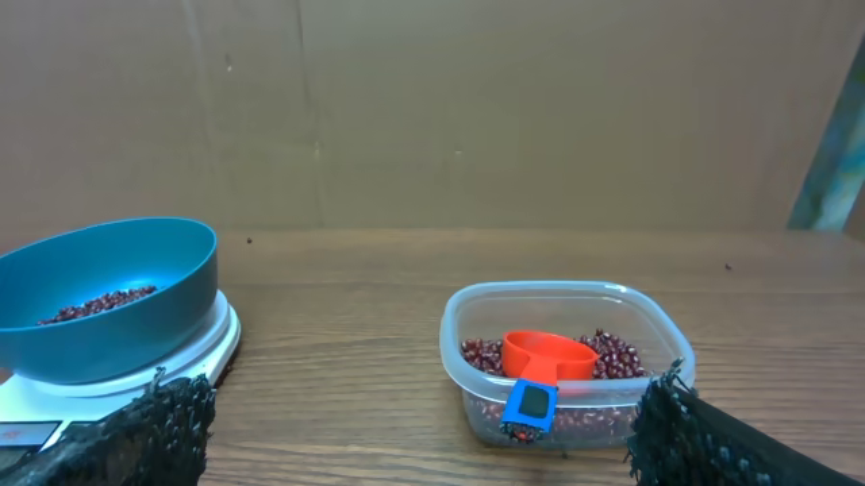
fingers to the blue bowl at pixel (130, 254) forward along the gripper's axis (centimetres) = 29
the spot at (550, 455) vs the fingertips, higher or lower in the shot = lower
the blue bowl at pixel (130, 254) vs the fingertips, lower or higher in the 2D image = higher
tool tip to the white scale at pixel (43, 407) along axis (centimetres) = 16
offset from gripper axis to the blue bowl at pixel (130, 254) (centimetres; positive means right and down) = -28, 11
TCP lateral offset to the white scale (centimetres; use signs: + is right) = -27
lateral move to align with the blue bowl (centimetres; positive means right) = -28
